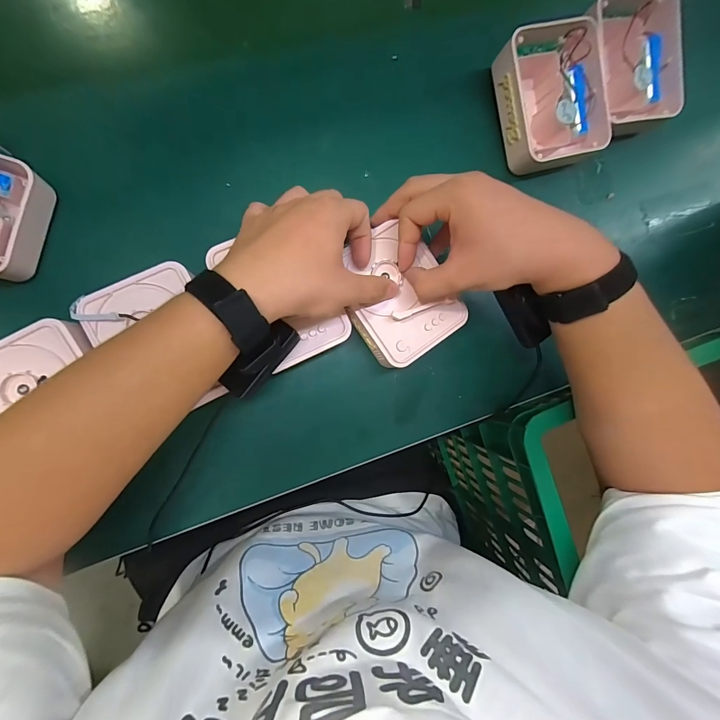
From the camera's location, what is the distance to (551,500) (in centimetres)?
32.3

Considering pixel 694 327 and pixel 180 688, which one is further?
pixel 694 327

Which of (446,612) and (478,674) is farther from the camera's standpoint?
(446,612)

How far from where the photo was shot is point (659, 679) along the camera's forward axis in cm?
19.5

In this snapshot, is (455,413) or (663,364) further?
(455,413)

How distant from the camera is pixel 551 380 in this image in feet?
1.23

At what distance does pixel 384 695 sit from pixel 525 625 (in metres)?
0.12

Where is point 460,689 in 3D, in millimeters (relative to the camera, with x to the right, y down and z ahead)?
(62, 205, 221)

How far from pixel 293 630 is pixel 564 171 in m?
0.56

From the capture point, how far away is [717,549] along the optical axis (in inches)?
9.52

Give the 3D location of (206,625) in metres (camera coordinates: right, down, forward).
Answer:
(-0.122, 0.211, 0.276)

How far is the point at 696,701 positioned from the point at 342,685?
0.609ft

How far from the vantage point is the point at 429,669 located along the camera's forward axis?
23.5 cm

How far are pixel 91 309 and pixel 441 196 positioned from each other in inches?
12.00

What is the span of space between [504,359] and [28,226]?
47.3 centimetres

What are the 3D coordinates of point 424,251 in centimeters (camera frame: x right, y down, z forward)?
(6.3, -10.7, 34.2)

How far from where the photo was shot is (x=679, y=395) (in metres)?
0.28

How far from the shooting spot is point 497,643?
0.26 meters

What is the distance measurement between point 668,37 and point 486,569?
0.59 metres

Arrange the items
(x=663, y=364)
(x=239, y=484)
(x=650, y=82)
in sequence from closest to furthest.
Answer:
1. (x=663, y=364)
2. (x=239, y=484)
3. (x=650, y=82)

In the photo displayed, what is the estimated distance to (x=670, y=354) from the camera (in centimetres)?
27.7

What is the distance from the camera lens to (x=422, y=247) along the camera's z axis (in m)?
0.34

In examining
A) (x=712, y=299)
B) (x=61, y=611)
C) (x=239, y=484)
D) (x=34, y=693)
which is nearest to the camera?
(x=34, y=693)
